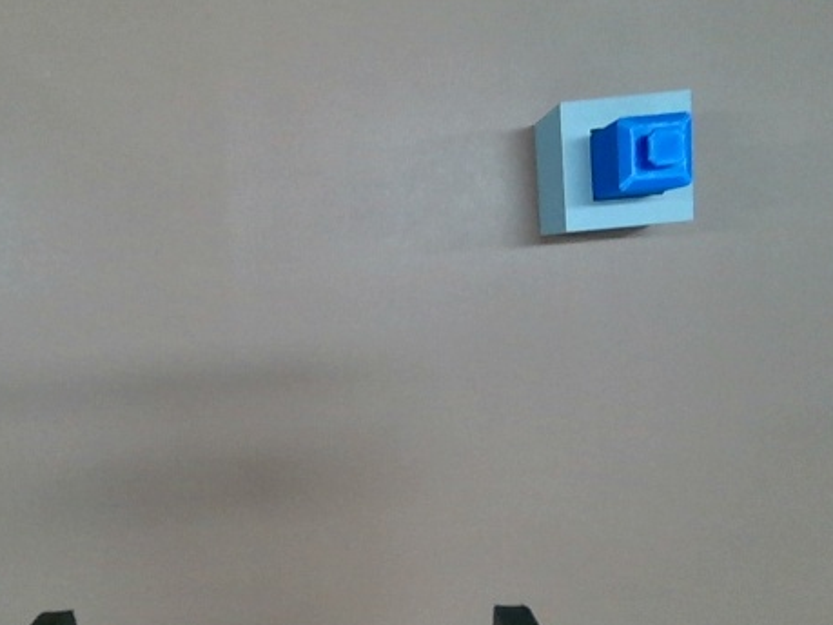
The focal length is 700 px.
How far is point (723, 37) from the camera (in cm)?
55.2
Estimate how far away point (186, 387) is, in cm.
61.4
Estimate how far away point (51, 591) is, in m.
0.644
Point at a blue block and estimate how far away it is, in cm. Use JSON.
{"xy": [641, 157], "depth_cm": 45.6}
